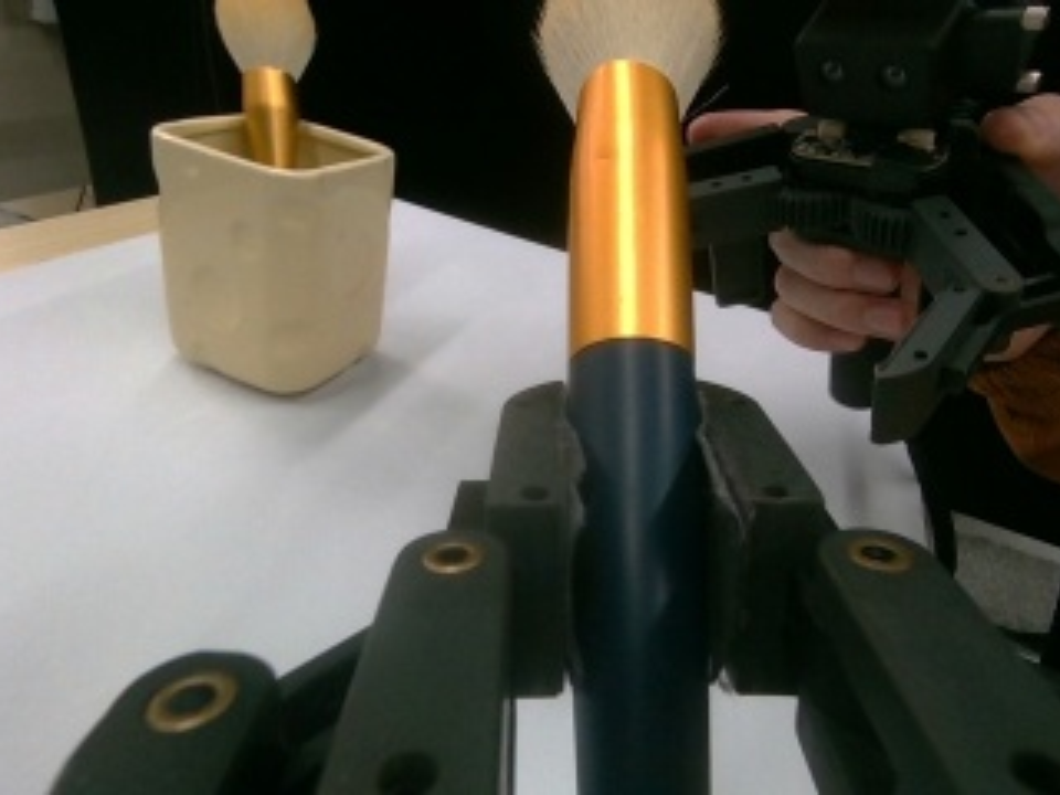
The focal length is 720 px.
- If the robot was trying to centre the cream square cup, did its aim overshoot to the right?
(A) no
(B) yes
- B
- If the wrist turned the camera away from the cream square cup, would it be turning right or left?
(A) left
(B) right
- B
